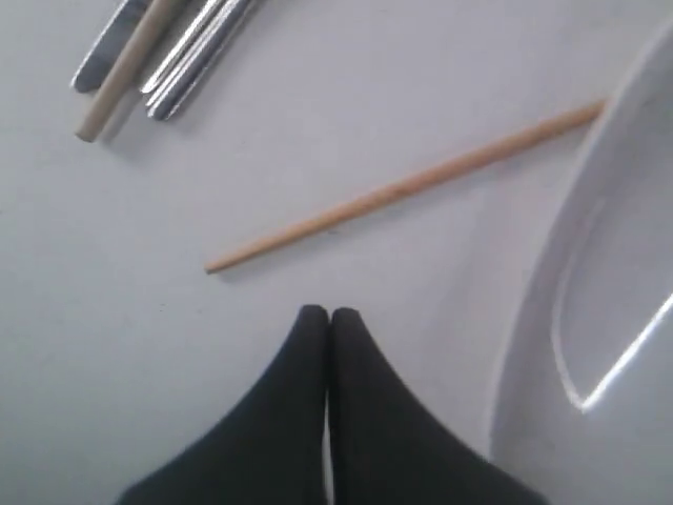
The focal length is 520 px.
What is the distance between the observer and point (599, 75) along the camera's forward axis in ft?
0.75

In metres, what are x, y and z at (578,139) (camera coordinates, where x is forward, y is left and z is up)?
(0.232, -0.108, 0.041)

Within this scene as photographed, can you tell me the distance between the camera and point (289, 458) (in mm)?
69

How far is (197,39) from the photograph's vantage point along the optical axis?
21.8 cm

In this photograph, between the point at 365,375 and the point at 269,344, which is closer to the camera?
the point at 365,375

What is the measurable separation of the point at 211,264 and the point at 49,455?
0.11 m

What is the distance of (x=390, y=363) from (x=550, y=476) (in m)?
0.10

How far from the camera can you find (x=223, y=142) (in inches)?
8.79

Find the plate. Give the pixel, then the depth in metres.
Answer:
(620, 317), 0.246 metres

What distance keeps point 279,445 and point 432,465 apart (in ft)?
0.07

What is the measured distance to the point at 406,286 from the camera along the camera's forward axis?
0.24 m

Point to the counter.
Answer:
(127,359)

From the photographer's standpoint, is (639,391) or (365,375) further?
(639,391)

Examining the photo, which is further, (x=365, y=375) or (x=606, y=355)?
(x=606, y=355)

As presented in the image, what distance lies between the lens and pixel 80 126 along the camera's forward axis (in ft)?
0.70

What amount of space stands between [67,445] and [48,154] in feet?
0.43

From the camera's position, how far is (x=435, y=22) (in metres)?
0.23

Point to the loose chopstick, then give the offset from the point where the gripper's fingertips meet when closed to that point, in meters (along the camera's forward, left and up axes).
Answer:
[405,189], offset (0.112, -0.032, 0.050)

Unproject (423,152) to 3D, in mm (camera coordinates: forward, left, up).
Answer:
(231, -39, 35)

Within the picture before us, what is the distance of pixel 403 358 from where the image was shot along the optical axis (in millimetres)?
240
